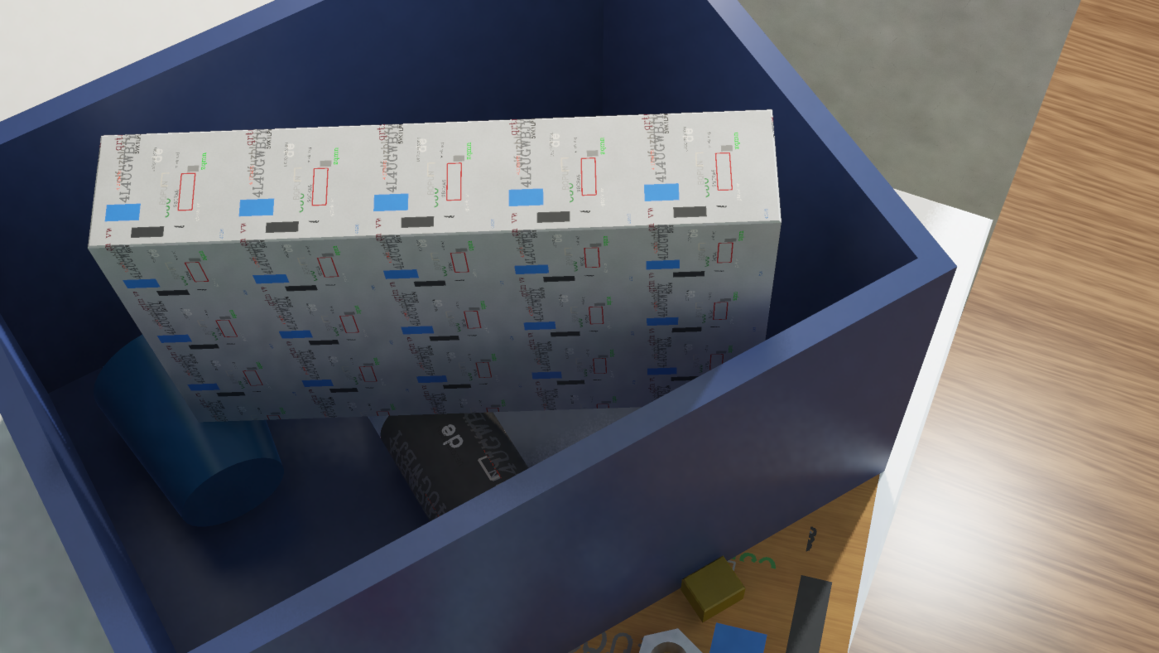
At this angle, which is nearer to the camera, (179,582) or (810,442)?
(810,442)

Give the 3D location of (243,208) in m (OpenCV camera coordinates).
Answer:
(-0.142, -0.050, 0.724)

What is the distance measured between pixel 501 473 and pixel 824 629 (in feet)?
0.637

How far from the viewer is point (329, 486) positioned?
37.75 inches

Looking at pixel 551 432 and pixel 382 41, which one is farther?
pixel 551 432

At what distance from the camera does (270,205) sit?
724 mm

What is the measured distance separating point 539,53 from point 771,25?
15.44 inches

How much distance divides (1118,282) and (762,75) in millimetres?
1245

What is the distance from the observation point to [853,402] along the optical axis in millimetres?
843

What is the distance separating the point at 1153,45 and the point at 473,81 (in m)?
1.408

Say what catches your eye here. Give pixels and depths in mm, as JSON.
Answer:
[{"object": "block", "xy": [713, 588], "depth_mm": 912}]

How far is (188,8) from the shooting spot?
113.4 centimetres

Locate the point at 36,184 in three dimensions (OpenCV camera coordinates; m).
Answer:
(-0.269, -0.070, 0.845)

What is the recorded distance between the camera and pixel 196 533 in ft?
3.102

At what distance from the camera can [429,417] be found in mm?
913

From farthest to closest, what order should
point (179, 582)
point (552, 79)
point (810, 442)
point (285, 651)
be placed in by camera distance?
point (552, 79), point (179, 582), point (810, 442), point (285, 651)

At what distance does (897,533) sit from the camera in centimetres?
180.9

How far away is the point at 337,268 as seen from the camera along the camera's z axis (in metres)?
0.741
